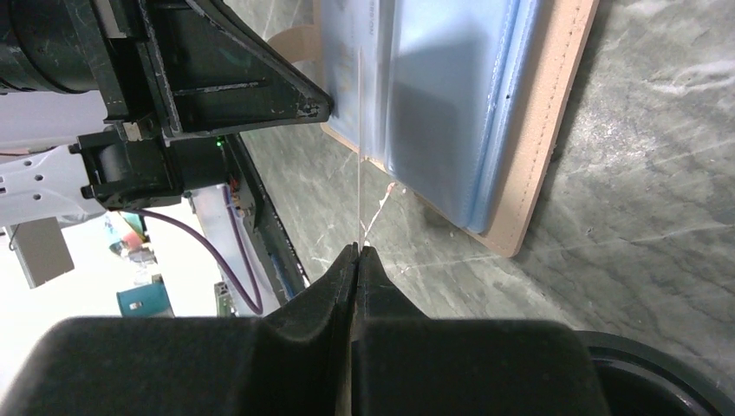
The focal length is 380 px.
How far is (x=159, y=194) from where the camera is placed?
40.3 cm

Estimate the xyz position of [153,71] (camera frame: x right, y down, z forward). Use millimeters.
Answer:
(-106, -65, 180)

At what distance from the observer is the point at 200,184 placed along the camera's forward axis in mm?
446

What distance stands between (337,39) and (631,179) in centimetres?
14.9

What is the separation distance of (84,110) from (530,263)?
0.734 metres

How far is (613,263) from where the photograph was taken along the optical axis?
115 mm

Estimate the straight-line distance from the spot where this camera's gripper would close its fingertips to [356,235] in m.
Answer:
0.105

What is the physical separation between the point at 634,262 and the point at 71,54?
0.243m

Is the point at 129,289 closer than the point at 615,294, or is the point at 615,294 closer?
the point at 615,294

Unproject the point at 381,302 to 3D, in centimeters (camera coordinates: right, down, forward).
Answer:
(0.2, 2.2, 8.8)

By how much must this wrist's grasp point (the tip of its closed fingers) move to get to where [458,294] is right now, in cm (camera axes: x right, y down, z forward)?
(4.6, 2.3, 3.1)

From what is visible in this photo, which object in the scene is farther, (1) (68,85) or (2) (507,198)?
(1) (68,85)

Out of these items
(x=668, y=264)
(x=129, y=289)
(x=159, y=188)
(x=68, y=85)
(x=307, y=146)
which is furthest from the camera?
(x=129, y=289)

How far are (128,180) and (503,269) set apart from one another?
377 mm

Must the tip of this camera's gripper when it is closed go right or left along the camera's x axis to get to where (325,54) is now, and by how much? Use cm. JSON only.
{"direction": "left", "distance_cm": 2.1}

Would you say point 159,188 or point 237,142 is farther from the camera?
point 237,142

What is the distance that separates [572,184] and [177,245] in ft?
8.044

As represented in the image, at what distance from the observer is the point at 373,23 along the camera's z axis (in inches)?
6.47

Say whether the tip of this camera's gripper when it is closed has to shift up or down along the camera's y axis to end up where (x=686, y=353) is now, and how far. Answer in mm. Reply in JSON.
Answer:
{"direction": "down", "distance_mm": 22}

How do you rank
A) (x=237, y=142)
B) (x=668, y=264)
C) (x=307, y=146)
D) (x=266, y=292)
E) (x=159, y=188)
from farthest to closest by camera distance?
(x=266, y=292), (x=237, y=142), (x=159, y=188), (x=307, y=146), (x=668, y=264)

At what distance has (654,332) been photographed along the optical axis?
4.31 inches

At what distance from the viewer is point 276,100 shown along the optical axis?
0.207 meters

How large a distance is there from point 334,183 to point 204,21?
0.122 meters

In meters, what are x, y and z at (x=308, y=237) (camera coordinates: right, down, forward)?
(-0.058, 0.028, 0.332)

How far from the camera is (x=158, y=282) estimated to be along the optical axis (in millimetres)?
2488

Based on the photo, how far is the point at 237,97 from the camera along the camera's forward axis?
0.203 metres

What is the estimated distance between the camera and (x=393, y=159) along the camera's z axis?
0.599 ft
